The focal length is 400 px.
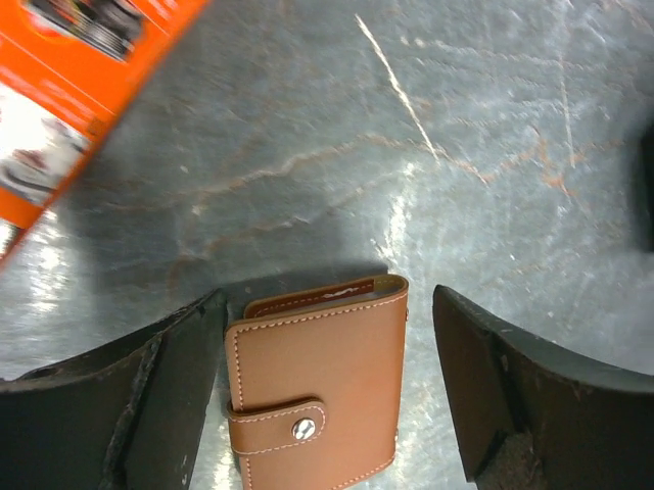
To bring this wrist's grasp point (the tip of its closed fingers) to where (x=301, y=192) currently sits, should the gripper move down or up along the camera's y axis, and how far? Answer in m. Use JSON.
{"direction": "up", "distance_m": 0.040}

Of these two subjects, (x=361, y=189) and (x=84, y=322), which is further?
(x=361, y=189)

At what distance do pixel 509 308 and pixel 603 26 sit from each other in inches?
5.85

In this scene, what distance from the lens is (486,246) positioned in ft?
0.669

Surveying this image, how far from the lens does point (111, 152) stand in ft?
0.399

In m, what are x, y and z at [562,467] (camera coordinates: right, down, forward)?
(0.039, 0.038, 0.068)

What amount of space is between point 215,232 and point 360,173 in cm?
6.0

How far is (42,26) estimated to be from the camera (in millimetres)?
87

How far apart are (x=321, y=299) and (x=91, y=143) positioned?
3.72 inches

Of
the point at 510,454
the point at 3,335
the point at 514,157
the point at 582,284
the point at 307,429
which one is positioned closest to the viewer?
the point at 510,454

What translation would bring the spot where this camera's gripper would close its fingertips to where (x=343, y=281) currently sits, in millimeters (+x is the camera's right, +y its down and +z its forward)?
(7, -4, 24)

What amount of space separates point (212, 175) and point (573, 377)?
117mm

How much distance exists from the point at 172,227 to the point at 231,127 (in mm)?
39

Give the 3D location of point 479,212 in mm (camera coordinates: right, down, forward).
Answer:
(71, -16, 194)

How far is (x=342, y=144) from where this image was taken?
152 millimetres

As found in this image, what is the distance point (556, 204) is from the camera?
216 millimetres

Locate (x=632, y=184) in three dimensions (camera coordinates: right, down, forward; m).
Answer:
(0.180, -0.037, 0.239)

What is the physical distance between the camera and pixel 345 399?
0.550 ft

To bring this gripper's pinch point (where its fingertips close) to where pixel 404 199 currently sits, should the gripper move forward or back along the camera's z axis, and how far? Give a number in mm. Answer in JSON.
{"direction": "forward", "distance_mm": 23}

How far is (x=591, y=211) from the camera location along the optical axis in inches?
9.09

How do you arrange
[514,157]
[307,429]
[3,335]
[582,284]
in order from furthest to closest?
[582,284]
[514,157]
[307,429]
[3,335]

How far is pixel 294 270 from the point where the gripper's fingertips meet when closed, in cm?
2.1

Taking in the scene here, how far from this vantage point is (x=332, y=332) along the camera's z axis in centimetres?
15.3

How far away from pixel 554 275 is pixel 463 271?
0.242 feet

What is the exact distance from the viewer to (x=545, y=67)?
0.181 meters

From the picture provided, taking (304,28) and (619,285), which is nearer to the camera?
(304,28)

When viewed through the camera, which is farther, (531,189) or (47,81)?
(531,189)
